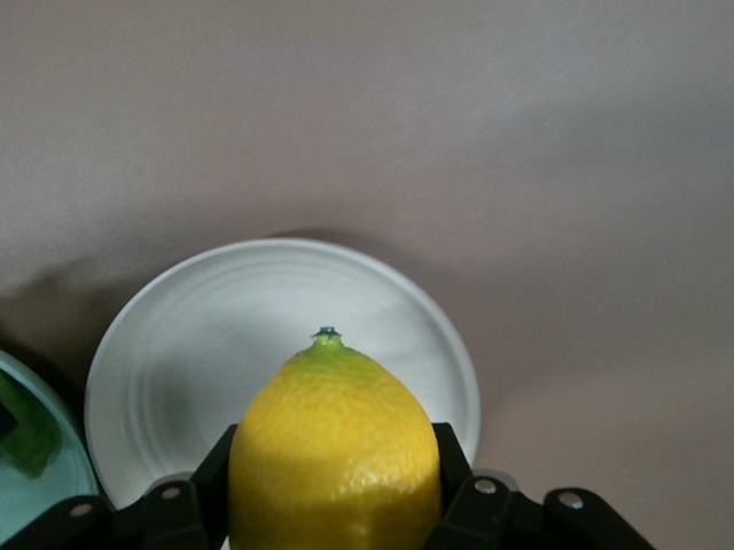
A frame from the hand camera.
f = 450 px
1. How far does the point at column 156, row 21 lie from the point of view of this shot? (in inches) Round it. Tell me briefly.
From the lens, the point at column 156, row 21 is about 8 in away.
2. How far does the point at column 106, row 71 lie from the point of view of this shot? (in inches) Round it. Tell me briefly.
From the lens, the point at column 106, row 71 is about 8 in away.
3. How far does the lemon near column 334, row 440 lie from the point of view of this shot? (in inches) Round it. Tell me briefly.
From the lens, the lemon near column 334, row 440 is about 4 in away.
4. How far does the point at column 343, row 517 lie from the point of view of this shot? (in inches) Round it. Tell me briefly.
From the lens, the point at column 343, row 517 is about 4 in away.
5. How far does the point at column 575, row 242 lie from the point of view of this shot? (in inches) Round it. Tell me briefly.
From the lens, the point at column 575, row 242 is about 9 in away.
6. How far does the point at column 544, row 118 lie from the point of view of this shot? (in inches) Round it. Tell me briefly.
From the lens, the point at column 544, row 118 is about 9 in away.
